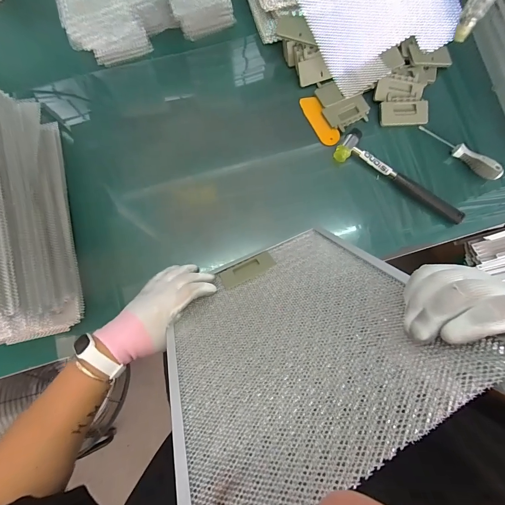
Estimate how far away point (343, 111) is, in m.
0.52
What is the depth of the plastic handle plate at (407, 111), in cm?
52.5
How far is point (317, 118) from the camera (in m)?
0.53
